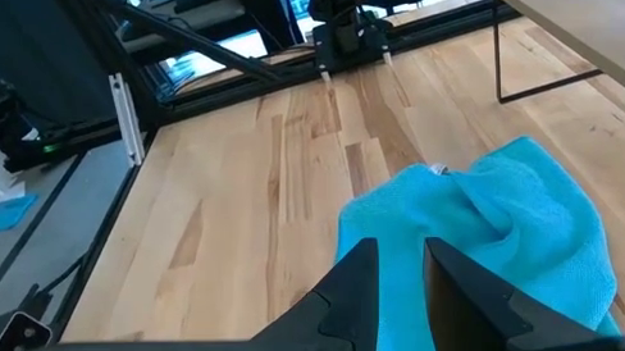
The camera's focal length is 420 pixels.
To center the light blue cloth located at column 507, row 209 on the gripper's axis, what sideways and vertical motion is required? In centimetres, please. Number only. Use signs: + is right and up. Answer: 10.0, -7.8
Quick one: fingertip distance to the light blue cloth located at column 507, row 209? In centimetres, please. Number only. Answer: 23.9
